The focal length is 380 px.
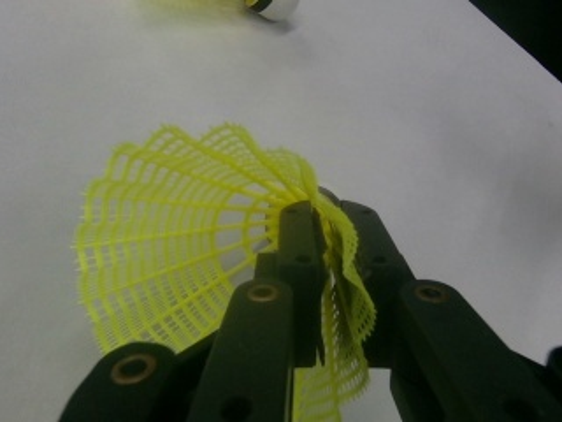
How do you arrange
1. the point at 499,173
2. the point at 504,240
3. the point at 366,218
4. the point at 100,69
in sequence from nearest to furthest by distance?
the point at 366,218, the point at 100,69, the point at 504,240, the point at 499,173

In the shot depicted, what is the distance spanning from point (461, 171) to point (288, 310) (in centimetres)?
18.7

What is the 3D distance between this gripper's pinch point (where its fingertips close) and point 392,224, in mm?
75

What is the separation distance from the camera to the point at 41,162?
0.413ft

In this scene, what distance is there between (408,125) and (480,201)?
59 millimetres

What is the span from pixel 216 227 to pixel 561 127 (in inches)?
12.33

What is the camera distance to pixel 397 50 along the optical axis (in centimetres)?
25.5

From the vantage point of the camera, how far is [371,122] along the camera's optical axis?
0.677ft

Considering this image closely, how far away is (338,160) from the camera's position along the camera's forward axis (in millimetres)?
181

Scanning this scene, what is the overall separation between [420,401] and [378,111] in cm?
17.5

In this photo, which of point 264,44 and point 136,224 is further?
point 264,44

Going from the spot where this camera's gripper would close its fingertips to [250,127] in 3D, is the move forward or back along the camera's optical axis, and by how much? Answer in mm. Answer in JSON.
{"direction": "forward", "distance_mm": 56}

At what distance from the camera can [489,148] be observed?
0.24 metres

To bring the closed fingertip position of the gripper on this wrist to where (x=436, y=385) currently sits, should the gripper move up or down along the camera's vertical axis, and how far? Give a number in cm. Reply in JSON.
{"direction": "down", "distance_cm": 1.8}

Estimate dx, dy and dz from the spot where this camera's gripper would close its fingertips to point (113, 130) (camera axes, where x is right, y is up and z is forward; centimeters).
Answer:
(-7.4, 3.7, 2.9)

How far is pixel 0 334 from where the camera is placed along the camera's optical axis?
3.96 inches

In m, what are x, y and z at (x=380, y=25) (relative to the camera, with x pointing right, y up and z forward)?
(0.069, 0.128, 0.261)

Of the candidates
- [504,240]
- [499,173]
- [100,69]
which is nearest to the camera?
[100,69]

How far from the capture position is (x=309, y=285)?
0.256ft

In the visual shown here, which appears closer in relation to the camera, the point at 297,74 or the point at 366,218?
the point at 366,218

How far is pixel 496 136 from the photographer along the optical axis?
0.25 metres

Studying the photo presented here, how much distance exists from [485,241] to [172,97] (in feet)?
0.56

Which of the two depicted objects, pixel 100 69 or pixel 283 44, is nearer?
pixel 100 69

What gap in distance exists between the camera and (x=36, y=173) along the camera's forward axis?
4.87 inches

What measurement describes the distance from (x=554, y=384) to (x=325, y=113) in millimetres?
160

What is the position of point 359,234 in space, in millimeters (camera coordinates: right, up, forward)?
(19, -6, 90)

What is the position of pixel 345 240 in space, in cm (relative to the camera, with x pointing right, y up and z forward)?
(1.5, -0.7, 8.7)
